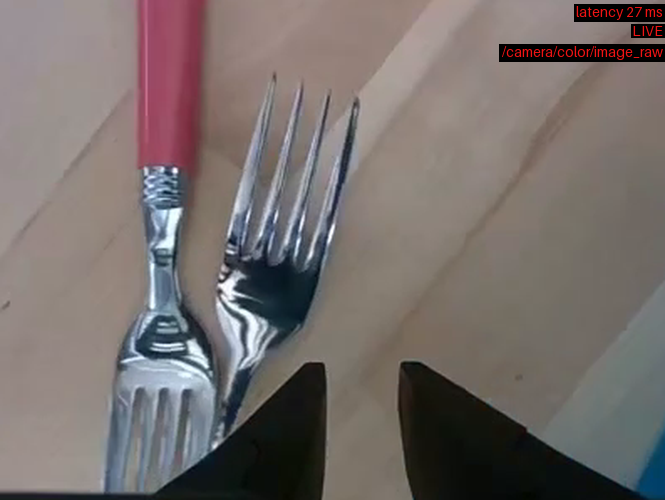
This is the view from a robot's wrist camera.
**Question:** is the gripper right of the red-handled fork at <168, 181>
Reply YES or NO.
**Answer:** YES

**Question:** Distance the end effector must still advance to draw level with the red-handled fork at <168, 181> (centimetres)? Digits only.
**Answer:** 4

